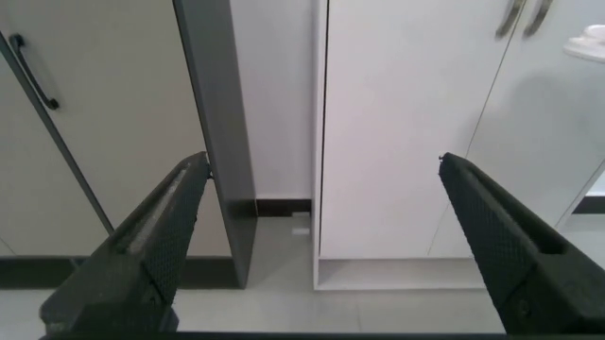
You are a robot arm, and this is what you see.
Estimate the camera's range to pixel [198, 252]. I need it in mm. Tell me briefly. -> I'd say 646 mm.
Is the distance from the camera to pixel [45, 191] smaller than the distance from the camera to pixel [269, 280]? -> Yes
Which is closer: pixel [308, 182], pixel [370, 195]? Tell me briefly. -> Pixel [370, 195], by the look of it.
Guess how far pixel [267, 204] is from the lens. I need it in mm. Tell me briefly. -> 896 mm.
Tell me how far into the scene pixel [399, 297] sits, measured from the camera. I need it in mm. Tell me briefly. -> That's 736 mm.
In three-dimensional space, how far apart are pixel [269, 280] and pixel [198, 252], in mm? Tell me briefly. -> It comes to 208 mm.
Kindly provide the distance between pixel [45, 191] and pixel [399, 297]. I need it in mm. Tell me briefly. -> roughly 760 mm
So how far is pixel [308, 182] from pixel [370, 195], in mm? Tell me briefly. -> Around 313 mm.
